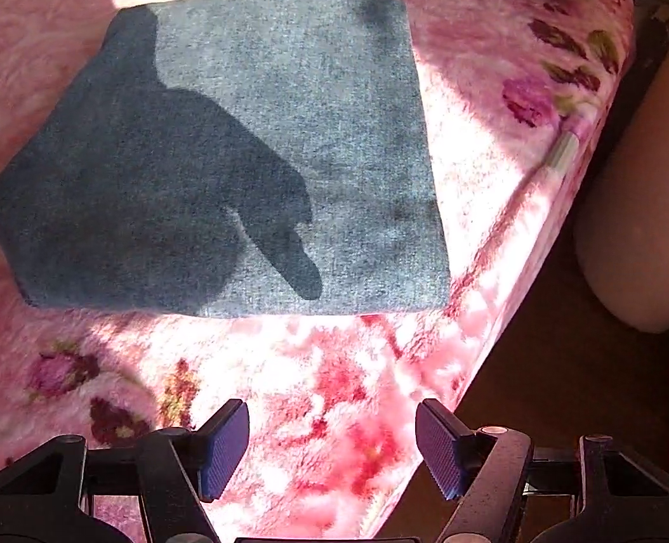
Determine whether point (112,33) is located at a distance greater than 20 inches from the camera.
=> no
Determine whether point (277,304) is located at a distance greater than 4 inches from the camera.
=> yes
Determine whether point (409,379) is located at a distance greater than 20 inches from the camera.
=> no
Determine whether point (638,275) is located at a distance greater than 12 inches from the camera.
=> yes
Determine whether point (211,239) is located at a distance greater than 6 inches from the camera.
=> yes
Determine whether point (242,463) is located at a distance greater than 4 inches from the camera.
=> yes
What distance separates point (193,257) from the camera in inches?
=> 9.2 inches
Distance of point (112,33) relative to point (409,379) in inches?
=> 12.2 inches
